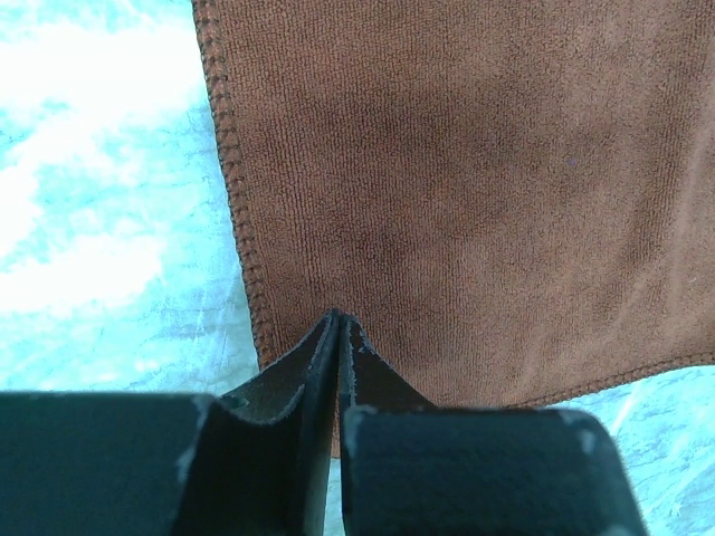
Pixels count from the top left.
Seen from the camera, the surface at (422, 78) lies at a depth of 13 cm.
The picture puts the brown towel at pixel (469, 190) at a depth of 15 cm.
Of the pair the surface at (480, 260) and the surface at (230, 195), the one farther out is the surface at (480, 260).
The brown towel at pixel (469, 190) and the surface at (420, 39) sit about 5 cm from each other.
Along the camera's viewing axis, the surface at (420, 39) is 13 cm out.
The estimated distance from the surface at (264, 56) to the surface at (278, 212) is 4 cm.
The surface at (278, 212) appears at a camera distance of 14 cm.
